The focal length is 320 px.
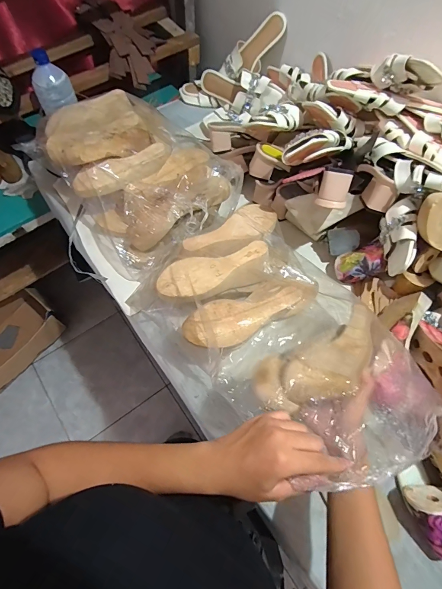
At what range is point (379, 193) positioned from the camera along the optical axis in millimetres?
573

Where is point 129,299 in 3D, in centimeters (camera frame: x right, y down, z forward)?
(-18.1, 1.0, 64.3)

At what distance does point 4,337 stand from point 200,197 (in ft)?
4.095

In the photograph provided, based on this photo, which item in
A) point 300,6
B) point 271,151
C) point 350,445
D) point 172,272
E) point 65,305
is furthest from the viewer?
point 65,305

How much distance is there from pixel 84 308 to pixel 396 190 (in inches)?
49.70

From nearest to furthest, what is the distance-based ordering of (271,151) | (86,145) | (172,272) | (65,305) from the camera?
(172,272) < (86,145) < (271,151) < (65,305)

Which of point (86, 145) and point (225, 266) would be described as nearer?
point (225, 266)

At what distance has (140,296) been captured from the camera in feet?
2.070

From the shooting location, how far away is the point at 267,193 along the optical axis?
74.2cm

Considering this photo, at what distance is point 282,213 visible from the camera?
737mm

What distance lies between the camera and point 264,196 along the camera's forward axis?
74.7 centimetres

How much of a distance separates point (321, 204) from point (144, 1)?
1.045 m

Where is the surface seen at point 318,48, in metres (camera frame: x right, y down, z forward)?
(0.232, -0.588, 0.773)

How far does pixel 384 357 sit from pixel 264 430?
1.048 ft

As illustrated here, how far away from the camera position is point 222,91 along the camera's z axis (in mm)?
903

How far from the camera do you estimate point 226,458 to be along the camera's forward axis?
1.011ft

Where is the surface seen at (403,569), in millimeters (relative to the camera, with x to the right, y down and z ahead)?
(275, 415, 487)

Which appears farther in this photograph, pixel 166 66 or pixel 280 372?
pixel 166 66

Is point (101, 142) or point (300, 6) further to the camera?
point (300, 6)

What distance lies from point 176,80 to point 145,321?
1.098 m

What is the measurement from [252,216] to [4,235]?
73.0 centimetres

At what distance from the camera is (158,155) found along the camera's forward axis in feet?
2.240

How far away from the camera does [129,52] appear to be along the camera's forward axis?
0.907 m
